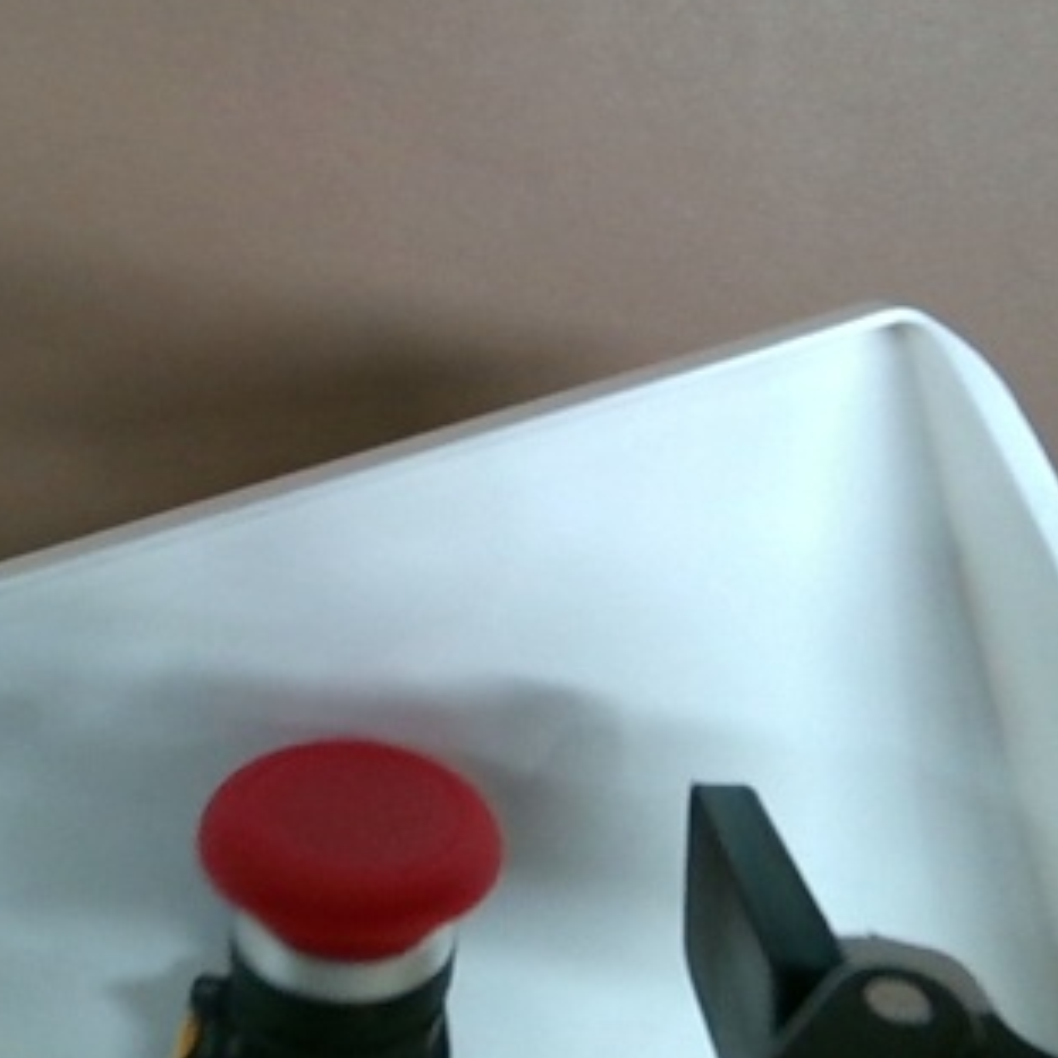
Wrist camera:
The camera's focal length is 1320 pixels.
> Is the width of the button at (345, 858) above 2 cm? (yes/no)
yes
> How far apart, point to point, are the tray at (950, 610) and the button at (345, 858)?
9.1 cm
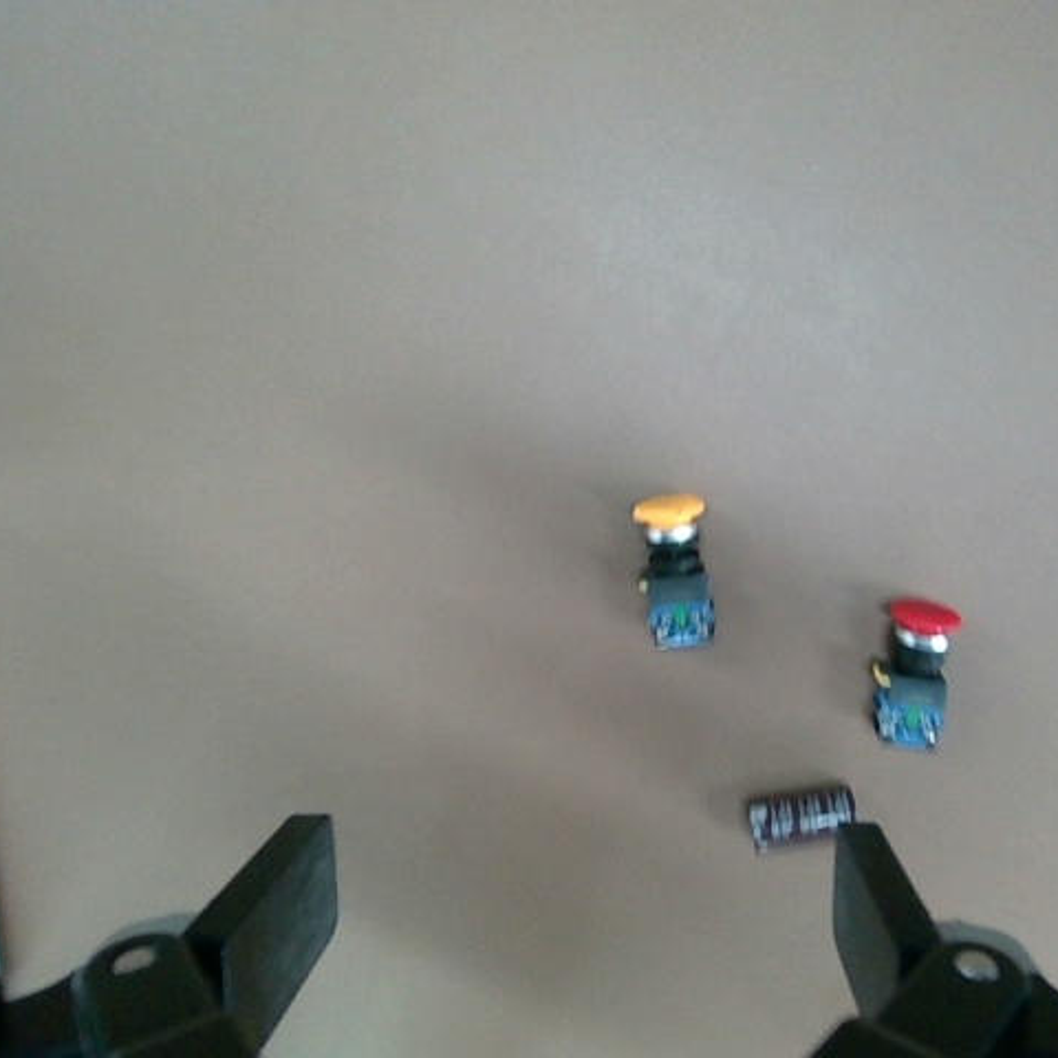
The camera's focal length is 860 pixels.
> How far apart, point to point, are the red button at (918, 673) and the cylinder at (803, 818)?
10.8 cm
